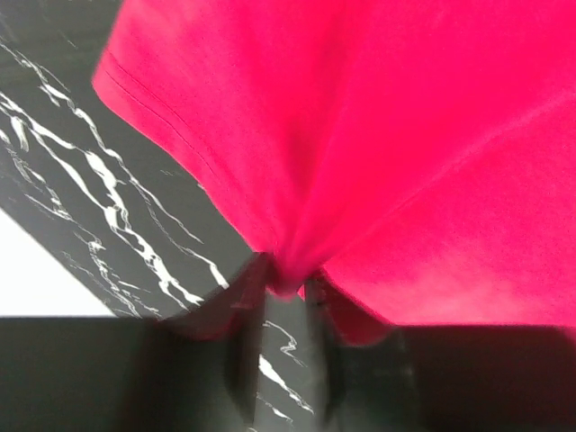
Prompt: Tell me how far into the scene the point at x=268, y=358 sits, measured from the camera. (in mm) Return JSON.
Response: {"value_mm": 225}

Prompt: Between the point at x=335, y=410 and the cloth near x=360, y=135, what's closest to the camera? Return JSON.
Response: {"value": "point at x=335, y=410"}

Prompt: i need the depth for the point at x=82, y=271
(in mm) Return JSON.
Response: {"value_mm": 277}

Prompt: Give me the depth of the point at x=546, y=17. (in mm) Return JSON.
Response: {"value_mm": 84}

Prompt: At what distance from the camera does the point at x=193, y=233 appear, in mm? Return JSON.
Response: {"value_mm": 190}

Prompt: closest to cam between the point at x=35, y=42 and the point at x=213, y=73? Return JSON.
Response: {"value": "point at x=213, y=73"}

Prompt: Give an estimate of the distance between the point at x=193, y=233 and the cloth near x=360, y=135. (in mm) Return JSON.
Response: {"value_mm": 111}

